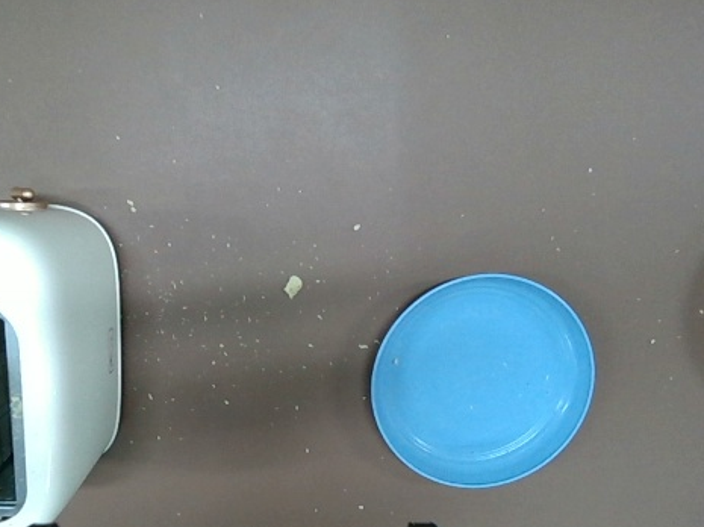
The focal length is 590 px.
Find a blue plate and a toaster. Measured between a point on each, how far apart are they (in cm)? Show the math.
Blue plate: at (485, 367), depth ≈ 53.3 cm
Toaster: at (14, 277), depth ≈ 35.8 cm
Gap across the image ≈ 35.8 cm
Depth gap = 53.3 - 35.8 = 17.5 cm
Straight-line distance = sqrt(gap across the image^2 + depth gap^2) = sqrt(35.8^2 + 17.5^2) = 39.8 cm
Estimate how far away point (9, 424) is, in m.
0.418
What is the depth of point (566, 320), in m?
0.511
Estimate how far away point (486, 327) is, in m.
0.524
